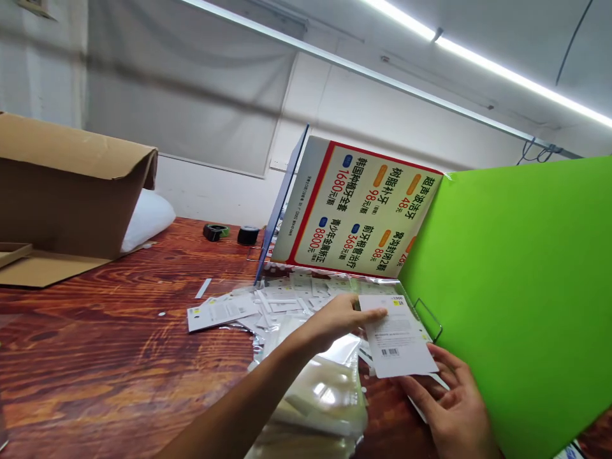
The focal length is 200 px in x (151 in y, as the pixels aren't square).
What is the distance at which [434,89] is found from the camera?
5.122 ft

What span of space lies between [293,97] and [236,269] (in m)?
1.829

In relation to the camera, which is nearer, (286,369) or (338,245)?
(286,369)

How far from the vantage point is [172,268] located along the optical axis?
72.9 cm

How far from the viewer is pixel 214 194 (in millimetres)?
2097

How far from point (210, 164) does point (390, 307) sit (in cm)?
199.8

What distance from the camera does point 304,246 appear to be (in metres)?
0.792

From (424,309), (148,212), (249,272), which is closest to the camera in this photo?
(424,309)

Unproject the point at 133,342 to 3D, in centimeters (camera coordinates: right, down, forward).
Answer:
(-30.9, 27.5, 43.3)

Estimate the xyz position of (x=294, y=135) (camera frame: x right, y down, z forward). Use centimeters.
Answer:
(-9.2, -112.5, 184.2)

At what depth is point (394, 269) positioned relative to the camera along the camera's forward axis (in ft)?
2.710

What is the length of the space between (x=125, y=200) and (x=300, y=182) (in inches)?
19.47

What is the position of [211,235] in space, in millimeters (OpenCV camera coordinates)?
(-413, 33, 997)

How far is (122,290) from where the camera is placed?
58.2 cm

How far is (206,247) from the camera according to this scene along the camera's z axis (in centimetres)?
92.9

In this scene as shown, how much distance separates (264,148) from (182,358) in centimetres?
192.4

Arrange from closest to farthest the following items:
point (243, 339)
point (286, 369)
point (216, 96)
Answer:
1. point (286, 369)
2. point (243, 339)
3. point (216, 96)

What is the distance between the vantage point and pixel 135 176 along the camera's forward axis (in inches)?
25.59

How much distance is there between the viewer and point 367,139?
192.2 centimetres

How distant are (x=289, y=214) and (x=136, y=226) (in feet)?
1.645

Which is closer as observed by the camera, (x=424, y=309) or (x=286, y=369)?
(x=286, y=369)

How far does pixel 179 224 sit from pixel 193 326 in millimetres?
881
